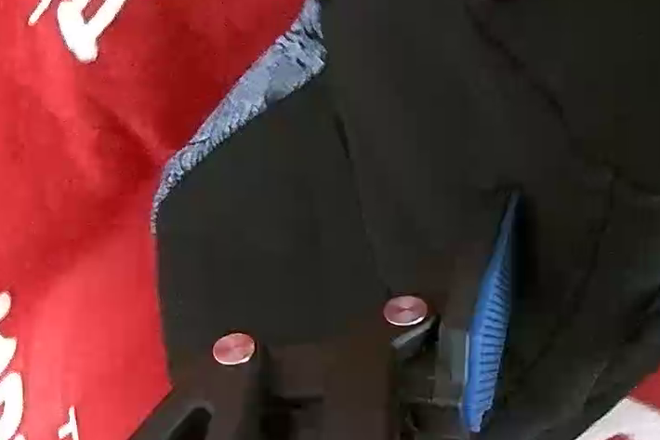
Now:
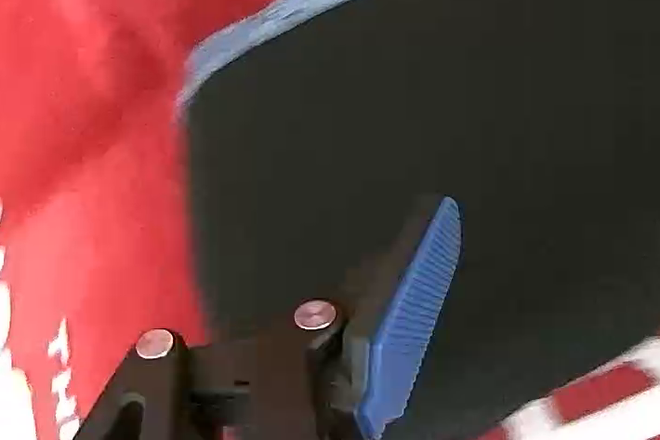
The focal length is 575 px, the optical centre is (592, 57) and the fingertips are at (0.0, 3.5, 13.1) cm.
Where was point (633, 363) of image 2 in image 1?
[625, 435]
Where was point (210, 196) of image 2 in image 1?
[197, 280]
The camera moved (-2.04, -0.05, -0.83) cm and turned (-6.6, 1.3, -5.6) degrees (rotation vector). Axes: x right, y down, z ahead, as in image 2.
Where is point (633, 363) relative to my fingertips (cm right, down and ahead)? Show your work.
Match in image 1: (625, 435)
Lens distortion: too large to triangulate
Estimated depth ≈ 18.9 cm
Right of the camera ≈ 1.5 cm
Down from the camera ≈ 11.2 cm
From the fingertips = (right, down, depth) − fingertips = (1.5, 11.2, 18.9) − (0.0, 3.5, 13.1) = (1.5, 7.7, 5.8) cm
If I closed now, would that point be between the fingertips? no
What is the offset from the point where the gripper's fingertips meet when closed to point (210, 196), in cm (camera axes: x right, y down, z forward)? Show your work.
Match in image 1: (197, 280)
Lens distortion: too large to triangulate
Estimated depth ≈ 18.7 cm
Right of the camera ≈ -15.2 cm
Down from the camera ≈ 5.5 cm
From the fingertips = (right, down, depth) − fingertips = (-15.2, 5.5, 18.7) − (0.0, 3.5, 13.1) = (-15.2, 2.0, 5.6) cm
If I closed now, would that point be between the fingertips? no
